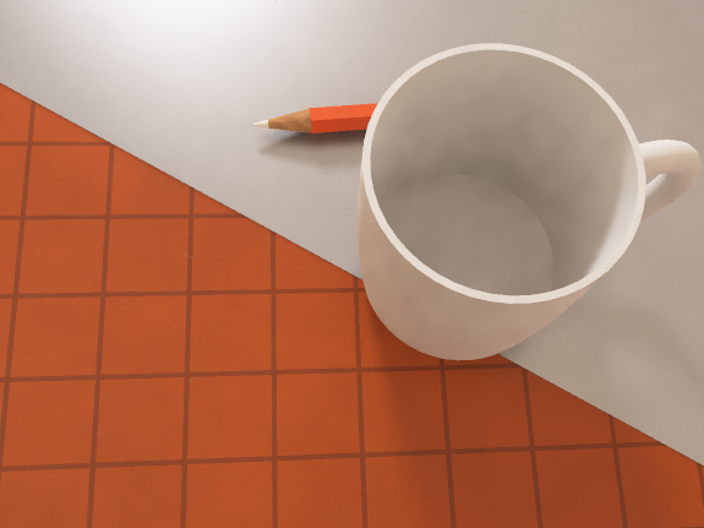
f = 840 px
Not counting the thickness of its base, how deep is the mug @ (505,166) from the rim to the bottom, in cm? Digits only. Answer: 7
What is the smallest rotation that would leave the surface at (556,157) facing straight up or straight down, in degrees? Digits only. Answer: 87
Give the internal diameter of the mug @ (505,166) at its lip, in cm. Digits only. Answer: 7
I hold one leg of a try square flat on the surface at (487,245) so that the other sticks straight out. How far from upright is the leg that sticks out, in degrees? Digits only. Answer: 0
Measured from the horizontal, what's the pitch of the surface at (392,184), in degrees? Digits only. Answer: 84
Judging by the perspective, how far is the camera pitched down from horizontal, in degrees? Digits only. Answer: 69
